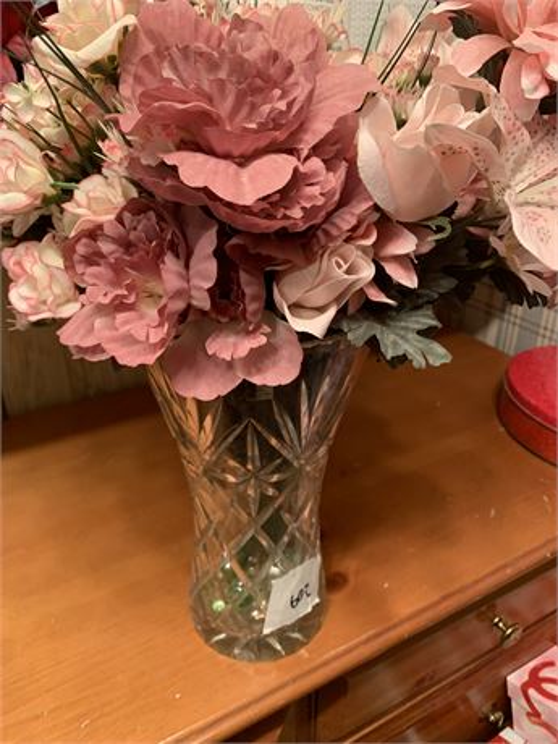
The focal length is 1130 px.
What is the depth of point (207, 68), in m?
0.66
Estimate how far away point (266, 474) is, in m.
0.86
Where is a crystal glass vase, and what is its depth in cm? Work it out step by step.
Position in the image: (259, 502)
Edges: (243, 657), (308, 343)
Apparent span = √((308 − 243)² + (657 − 343)²) = 321 px
True span ≈ 25.1 cm
Depth = focal length × true span / apparent span = 1130 × 25.1 / 321 = 88.4 cm
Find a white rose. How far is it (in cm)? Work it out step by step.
Position in the image: (322, 288)
Edges: (285, 316), (364, 254)
Apparent span = √((364 − 285)² + (316 − 254)²) = 100 px
True span ≈ 6.4 cm
Depth = focal length × true span / apparent span = 1130 × 6.4 / 100 = 72.3 cm
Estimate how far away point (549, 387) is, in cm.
126.8
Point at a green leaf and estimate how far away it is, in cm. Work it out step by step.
Position in the image: (400, 335)
Edges: (340, 322), (448, 353)
Apparent span = √((448 − 340)² + (353 − 322)²) = 112 px
True span ≈ 7.4 cm
Depth = focal length × true span / apparent span = 1130 × 7.4 / 112 = 74.7 cm
